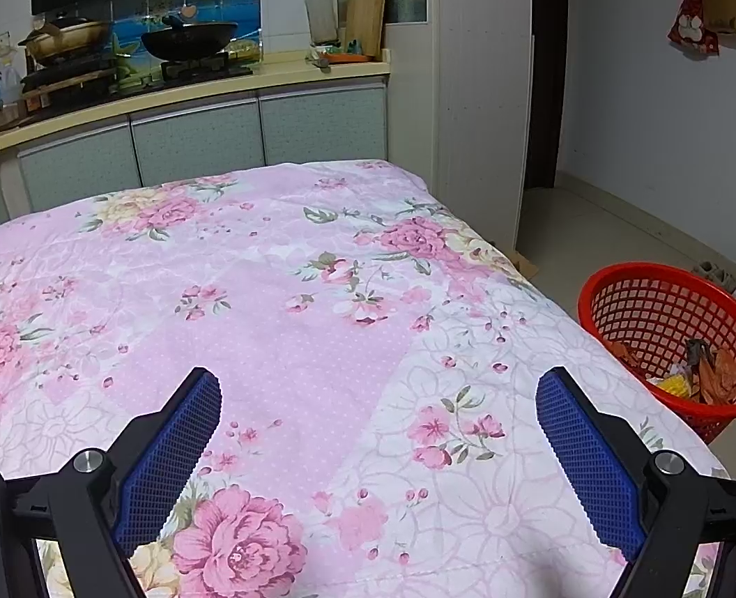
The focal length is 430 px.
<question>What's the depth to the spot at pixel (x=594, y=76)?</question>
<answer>The picture puts the spot at pixel (x=594, y=76) at a depth of 1852 mm.</answer>
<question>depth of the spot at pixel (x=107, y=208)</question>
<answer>The estimated depth of the spot at pixel (x=107, y=208) from the camera is 479 mm.</answer>
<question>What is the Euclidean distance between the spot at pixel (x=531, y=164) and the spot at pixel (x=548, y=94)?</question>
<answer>The distance separating the spot at pixel (x=531, y=164) and the spot at pixel (x=548, y=94) is roughly 425 mm.</answer>
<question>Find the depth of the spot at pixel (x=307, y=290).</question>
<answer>Seen from the camera, the spot at pixel (x=307, y=290) lies at a depth of 338 mm.</answer>
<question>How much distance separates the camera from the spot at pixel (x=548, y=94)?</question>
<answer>The estimated depth of the spot at pixel (x=548, y=94) from the camera is 2054 mm.</answer>
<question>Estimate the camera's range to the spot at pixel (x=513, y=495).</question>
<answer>Seen from the camera, the spot at pixel (x=513, y=495) lies at a depth of 185 mm.</answer>
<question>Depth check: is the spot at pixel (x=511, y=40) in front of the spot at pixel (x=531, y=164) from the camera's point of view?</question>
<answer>Yes.</answer>
